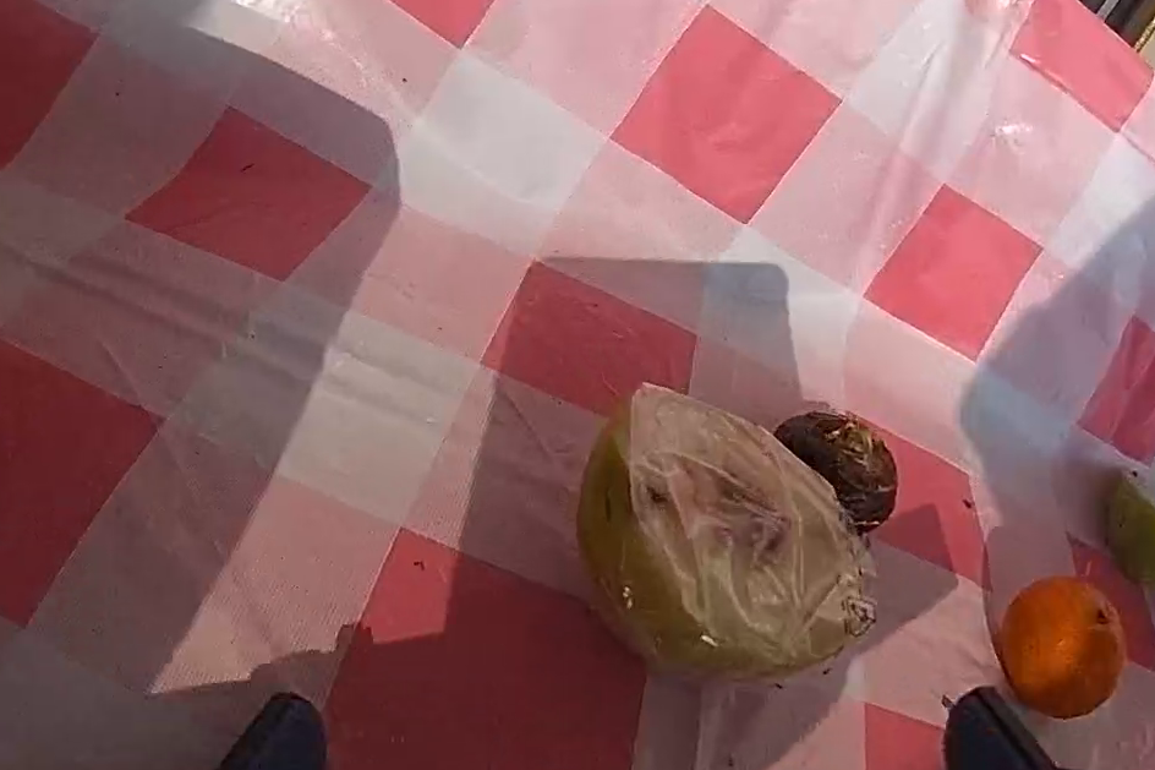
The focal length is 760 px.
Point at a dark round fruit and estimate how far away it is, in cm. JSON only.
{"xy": [842, 449], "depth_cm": 19.6}
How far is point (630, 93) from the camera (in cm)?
21.7
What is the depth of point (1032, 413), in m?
0.289
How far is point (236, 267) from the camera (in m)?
0.173
